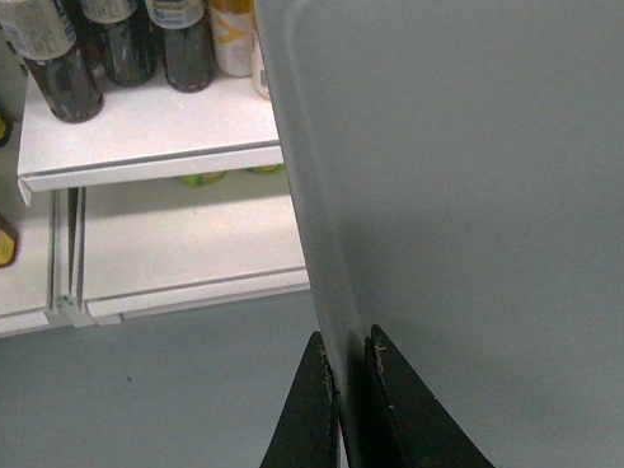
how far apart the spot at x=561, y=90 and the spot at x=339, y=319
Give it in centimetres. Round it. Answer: Somewhere around 9 centimetres.
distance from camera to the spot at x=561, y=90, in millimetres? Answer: The spot at x=561, y=90 sits about 137 millimetres away.
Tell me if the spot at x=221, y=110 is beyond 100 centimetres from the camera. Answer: nope
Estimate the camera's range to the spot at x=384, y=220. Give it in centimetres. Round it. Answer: Approximately 12 centimetres.
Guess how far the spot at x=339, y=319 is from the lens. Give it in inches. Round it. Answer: Its depth is about 4 inches.
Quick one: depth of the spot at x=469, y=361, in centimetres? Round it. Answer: The spot at x=469, y=361 sits about 10 centimetres away.
